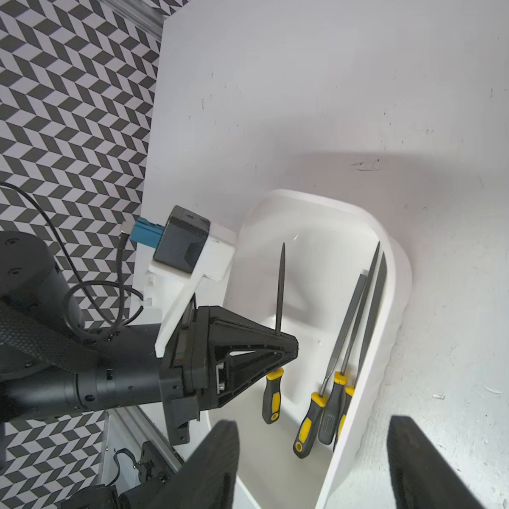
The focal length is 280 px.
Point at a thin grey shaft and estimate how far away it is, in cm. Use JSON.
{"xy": [362, 278], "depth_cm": 25.7}
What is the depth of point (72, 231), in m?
0.59
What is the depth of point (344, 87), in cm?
28.5
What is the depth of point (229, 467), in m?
0.09
